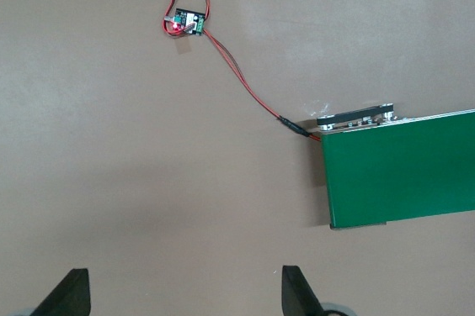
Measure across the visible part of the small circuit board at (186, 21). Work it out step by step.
Actual size ≈ 4.9 cm
Edges: (173, 19), (203, 25)
Apparent size = sqrt((203 - 173)^2 + (25 - 19)^2) = 31 px
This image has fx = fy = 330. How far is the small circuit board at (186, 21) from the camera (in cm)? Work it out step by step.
Depth = focal length * actual size / apparent size = 330 * 4.9 / 31 = 52.2 cm
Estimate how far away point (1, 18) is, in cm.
55.8
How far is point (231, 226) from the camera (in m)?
0.589
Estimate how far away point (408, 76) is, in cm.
52.3
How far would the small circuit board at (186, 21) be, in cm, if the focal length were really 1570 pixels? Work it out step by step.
Depth = focal length * actual size / apparent size = 1570 * 4.9 / 31 = 248.2 cm
